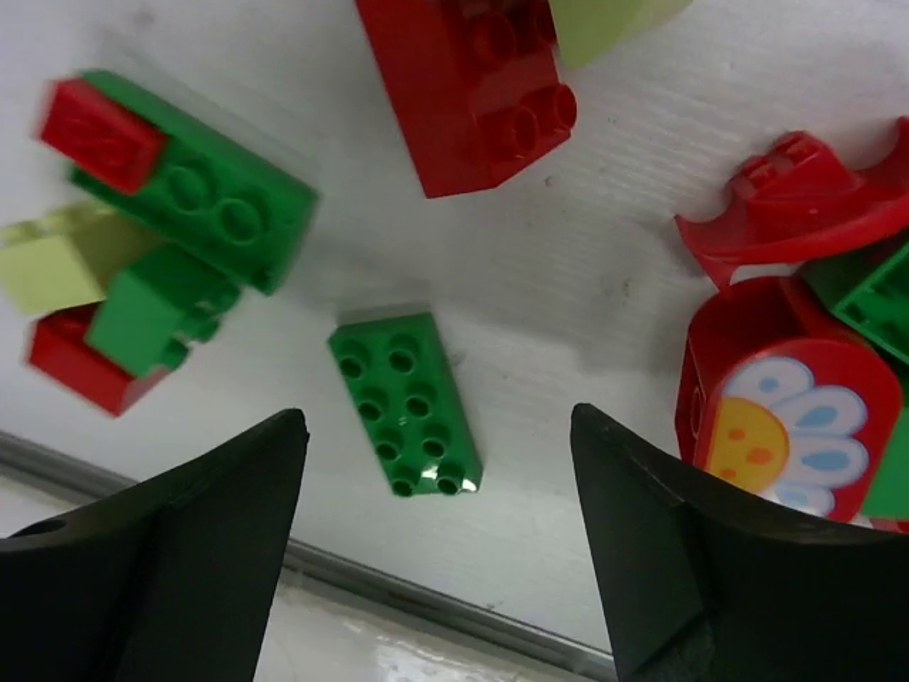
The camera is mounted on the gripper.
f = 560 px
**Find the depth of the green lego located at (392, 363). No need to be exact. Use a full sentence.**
The green lego located at (392, 363) is at a depth of 6 inches.

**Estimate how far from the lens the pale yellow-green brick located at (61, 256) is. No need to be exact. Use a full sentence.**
From where the picture was taken, the pale yellow-green brick located at (61, 256) is about 6 inches away.

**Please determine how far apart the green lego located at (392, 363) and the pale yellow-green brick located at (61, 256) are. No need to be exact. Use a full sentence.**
Measured in 3D, the distance from the green lego located at (392, 363) to the pale yellow-green brick located at (61, 256) is 4 inches.

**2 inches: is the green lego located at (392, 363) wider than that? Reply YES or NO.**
NO

